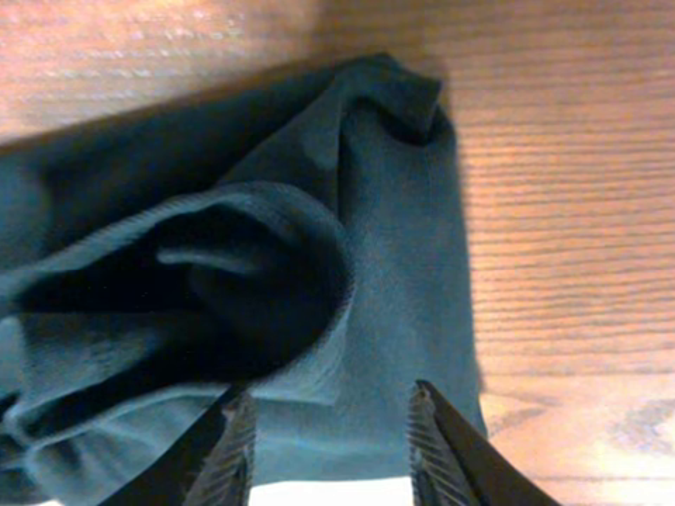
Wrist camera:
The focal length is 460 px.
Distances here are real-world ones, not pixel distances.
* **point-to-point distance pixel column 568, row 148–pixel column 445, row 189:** 4.9cm
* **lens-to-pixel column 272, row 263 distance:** 15.4cm
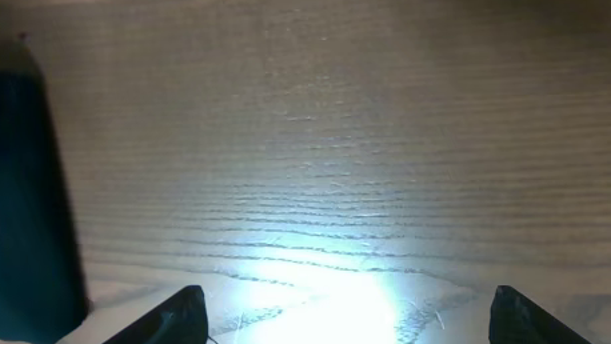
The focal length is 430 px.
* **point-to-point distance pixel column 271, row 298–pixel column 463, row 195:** 13.1cm
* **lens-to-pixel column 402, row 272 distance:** 25.0cm
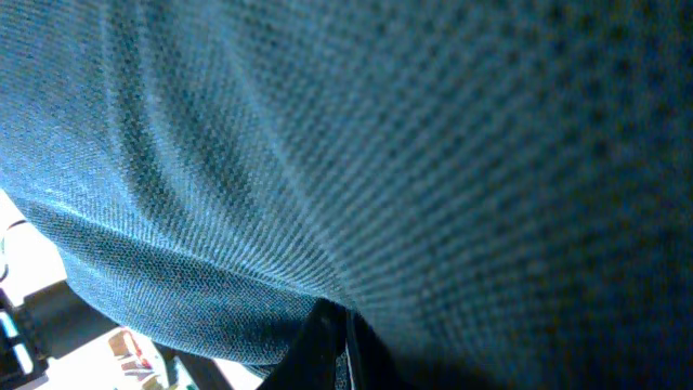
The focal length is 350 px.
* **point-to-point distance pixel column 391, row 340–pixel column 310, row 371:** 1.8cm
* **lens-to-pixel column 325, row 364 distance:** 6.2cm
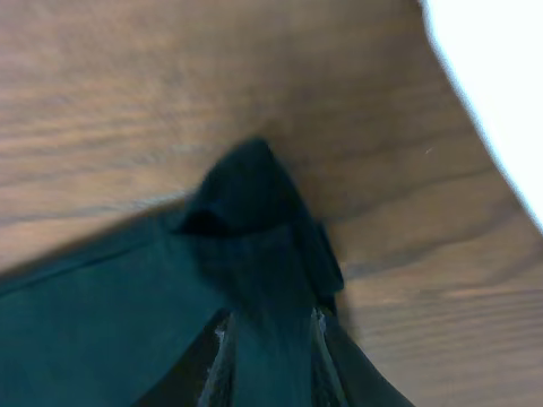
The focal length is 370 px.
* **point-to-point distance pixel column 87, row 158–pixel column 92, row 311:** 6.4cm
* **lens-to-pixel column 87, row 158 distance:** 15.1cm
